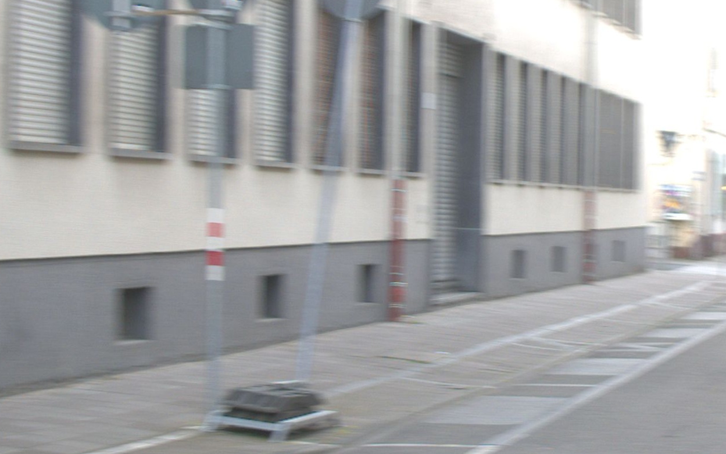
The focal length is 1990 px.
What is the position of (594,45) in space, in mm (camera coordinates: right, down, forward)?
(4362, -3402, 37402)

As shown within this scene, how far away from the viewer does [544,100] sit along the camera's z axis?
33170 millimetres

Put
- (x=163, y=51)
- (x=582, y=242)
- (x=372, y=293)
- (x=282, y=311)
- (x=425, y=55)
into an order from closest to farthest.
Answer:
(x=163, y=51), (x=282, y=311), (x=372, y=293), (x=425, y=55), (x=582, y=242)

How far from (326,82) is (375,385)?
5549 mm

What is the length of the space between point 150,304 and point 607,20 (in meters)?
22.8

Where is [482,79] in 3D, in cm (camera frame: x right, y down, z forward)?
(178, -219, 2969)

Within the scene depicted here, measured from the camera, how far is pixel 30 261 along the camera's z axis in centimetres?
1461

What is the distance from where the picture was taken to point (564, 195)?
1376 inches

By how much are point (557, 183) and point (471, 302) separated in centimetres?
704

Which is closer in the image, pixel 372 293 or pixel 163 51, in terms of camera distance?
pixel 163 51

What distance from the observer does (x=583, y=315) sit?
27.8m

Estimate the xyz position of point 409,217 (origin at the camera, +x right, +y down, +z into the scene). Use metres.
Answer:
(0.58, -0.12, 24.72)

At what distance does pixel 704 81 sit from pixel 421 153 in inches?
1365

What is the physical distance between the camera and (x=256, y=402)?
45.2ft

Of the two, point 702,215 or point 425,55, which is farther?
point 702,215

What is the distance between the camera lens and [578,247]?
3649 centimetres

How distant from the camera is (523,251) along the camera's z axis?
31692 millimetres

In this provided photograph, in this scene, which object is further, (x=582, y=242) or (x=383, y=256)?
(x=582, y=242)

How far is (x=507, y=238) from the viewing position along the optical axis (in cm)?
3051

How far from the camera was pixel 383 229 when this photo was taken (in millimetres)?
23640

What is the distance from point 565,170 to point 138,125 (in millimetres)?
18877

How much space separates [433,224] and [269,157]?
256 inches

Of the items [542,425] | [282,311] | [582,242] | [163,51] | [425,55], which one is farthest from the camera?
[582,242]
